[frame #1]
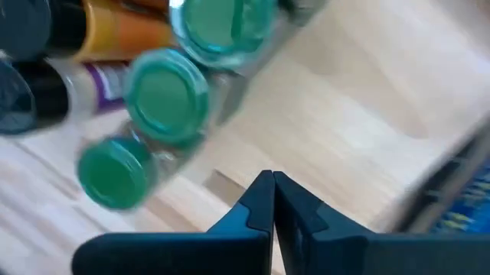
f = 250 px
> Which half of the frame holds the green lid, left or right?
left
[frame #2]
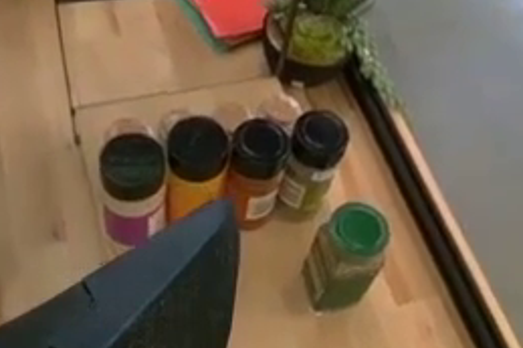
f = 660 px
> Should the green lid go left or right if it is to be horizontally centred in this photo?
left
